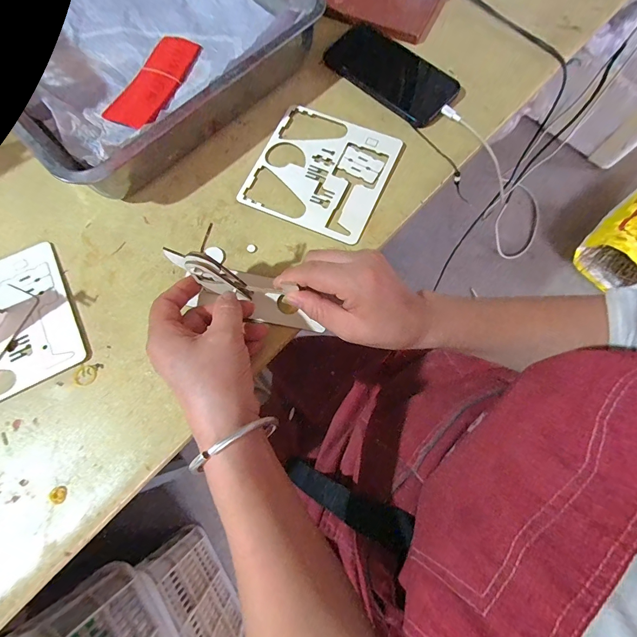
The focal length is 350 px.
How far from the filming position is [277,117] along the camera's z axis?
0.426 meters

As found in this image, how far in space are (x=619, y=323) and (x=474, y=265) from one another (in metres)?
0.888

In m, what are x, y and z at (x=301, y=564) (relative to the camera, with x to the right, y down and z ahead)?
(-0.012, 0.167, 0.241)

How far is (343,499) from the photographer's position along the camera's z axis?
0.390 m

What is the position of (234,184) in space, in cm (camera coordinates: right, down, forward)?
(-9.3, -15.0, 39.6)

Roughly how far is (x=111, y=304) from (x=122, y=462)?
0.152m

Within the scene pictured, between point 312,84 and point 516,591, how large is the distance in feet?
1.657

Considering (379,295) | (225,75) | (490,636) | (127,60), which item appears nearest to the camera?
(490,636)

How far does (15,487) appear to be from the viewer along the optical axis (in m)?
0.307

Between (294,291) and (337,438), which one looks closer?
(294,291)

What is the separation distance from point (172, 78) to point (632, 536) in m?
0.574

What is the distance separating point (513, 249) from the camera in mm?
1166

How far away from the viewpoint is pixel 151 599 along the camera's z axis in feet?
2.099

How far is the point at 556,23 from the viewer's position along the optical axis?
46.6 centimetres

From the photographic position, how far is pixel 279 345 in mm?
341

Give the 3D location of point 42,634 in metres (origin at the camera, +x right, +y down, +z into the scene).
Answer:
(-0.350, 0.402, 0.450)

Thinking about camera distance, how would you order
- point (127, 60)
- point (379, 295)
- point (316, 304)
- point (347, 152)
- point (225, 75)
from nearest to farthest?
point (379, 295) → point (316, 304) → point (225, 75) → point (347, 152) → point (127, 60)

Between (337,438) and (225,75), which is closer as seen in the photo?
(225,75)

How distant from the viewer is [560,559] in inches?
6.93

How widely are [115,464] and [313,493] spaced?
235 millimetres

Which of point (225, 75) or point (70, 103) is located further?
point (70, 103)

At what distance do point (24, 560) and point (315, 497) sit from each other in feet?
0.921

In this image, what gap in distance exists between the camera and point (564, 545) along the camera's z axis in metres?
0.180
